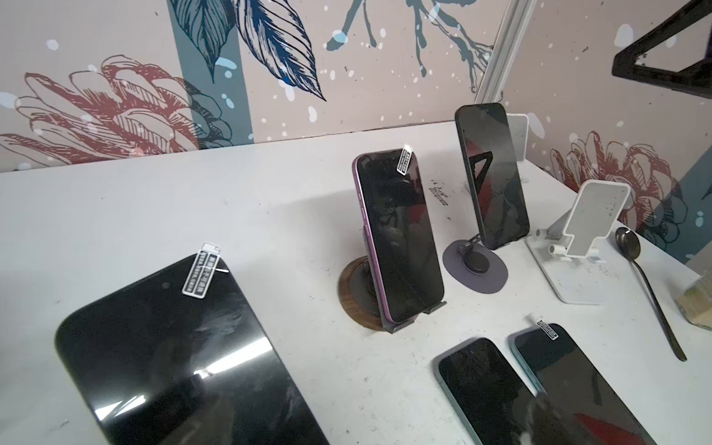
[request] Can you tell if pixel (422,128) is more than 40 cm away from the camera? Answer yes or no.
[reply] Yes
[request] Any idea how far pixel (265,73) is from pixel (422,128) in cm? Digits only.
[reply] 33.5
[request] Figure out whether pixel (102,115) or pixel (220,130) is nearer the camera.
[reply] pixel (102,115)
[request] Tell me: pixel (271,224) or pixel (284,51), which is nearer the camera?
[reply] pixel (271,224)
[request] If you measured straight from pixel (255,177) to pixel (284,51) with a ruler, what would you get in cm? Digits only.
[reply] 21.2
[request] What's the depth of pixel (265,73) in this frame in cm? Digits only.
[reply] 52.6
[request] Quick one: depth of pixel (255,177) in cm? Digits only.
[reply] 46.2
